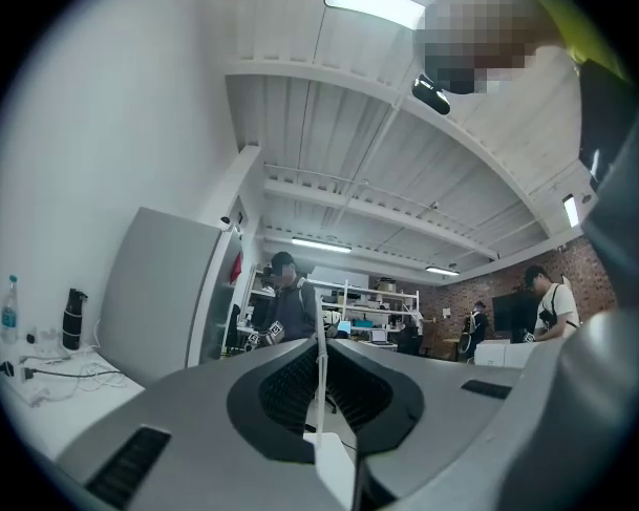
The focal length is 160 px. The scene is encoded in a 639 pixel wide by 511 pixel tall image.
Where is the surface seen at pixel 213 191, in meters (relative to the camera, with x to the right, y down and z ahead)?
(-1.057, -0.637, 1.370)

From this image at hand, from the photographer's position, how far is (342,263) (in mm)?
4184

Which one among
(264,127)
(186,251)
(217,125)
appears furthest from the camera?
(264,127)

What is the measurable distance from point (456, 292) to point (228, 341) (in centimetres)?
582.7

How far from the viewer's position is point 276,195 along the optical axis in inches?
103.68

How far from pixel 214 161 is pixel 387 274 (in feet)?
14.730

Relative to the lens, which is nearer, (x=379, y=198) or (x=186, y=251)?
(x=186, y=251)

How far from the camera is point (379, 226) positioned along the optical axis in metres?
2.995

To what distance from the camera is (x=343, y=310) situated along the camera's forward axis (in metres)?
3.293

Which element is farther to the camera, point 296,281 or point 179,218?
point 296,281

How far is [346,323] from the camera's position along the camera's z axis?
2.632 meters

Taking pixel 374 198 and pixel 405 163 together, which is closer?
pixel 405 163

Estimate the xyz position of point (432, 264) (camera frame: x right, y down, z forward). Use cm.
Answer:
(343.8, 28.5, 421.6)

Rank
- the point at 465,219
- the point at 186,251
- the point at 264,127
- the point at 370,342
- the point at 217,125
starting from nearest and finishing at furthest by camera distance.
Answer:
the point at 186,251
the point at 217,125
the point at 264,127
the point at 465,219
the point at 370,342

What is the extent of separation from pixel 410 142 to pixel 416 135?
0.300 ft

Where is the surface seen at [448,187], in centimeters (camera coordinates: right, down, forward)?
(178.7, -95.9, 174.6)

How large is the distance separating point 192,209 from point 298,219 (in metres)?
2.243

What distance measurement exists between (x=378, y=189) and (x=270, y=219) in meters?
2.332

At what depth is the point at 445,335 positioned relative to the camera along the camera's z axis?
12.673ft

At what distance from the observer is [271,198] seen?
8.952ft

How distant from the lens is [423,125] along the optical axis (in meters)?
1.155

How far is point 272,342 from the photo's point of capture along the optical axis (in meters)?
1.051

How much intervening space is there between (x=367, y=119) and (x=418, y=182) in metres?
1.081
